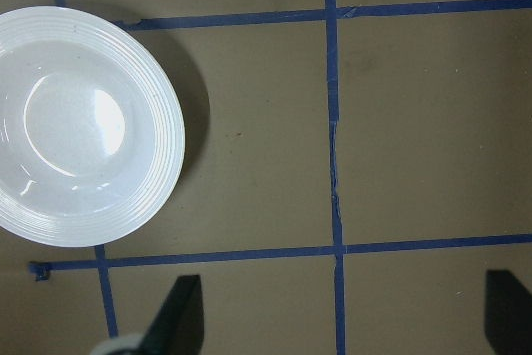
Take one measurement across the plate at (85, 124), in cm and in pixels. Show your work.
Physical size: about 21.7 cm
Edge pixels: (84, 13), (84, 245)
Size in pixels = 245 - 13 = 232 px
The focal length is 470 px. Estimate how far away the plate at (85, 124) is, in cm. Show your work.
Depth = focal length * physical size / size in pixels = 470 * 21.7 / 232 = 44.0 cm
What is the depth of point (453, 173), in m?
0.466
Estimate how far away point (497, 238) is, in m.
0.483
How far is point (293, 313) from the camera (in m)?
0.498
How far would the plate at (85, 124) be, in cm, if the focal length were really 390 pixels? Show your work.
Depth = focal length * physical size / size in pixels = 390 * 21.7 / 232 = 36.5 cm
